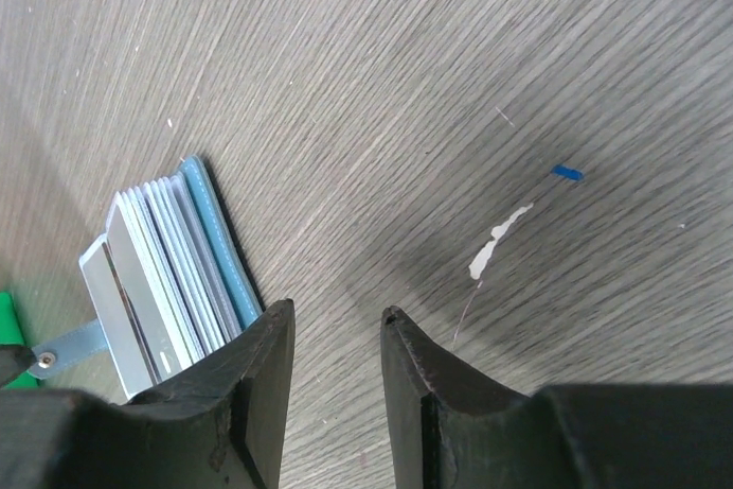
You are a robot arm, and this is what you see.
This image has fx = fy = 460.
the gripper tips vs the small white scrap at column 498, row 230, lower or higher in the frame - lower
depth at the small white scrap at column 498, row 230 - 0.137 metres
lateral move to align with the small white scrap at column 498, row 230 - 0.049 metres right
